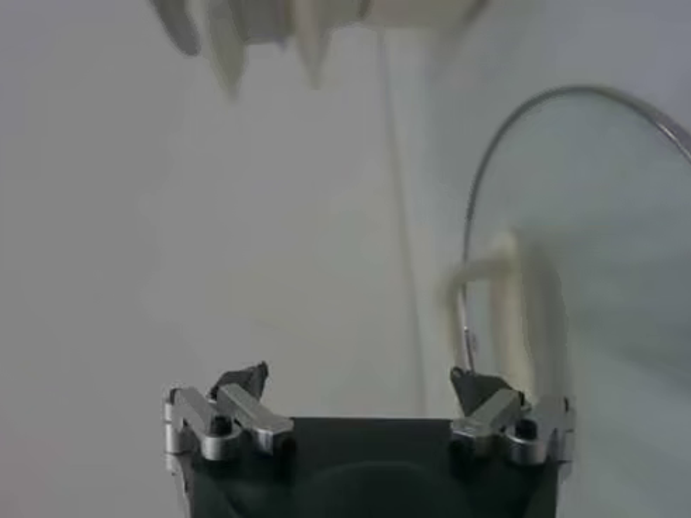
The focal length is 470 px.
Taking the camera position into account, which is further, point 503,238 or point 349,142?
point 349,142

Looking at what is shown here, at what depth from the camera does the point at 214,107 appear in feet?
2.06

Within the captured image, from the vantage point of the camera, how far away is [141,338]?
591 mm

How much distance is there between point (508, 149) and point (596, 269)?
0.11 m

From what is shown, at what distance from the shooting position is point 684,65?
0.18 metres

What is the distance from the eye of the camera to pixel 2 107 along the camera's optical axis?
0.61 meters

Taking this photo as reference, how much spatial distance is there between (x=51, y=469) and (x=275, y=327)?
0.33 meters

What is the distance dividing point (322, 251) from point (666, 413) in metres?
0.45

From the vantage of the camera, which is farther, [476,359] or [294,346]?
[294,346]

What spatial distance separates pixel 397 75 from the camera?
1.847ft

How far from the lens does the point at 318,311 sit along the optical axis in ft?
2.01

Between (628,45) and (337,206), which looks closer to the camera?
(628,45)

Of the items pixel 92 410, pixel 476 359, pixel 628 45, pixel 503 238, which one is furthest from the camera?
pixel 92 410

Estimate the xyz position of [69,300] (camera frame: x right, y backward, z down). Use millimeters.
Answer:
(-354, -588, 53)

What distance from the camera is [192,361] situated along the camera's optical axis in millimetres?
594

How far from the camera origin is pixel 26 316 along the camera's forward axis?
0.58 meters

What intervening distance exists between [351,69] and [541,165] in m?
0.43

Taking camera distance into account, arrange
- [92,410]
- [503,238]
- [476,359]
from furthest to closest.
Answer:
[92,410], [476,359], [503,238]

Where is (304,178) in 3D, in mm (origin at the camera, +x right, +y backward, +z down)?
(-55, -628, -109)

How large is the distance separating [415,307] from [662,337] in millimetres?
390

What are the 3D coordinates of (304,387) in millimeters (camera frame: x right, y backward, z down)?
(-53, -604, 168)

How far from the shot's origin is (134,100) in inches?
24.44

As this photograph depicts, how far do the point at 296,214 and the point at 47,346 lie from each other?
1.180 ft
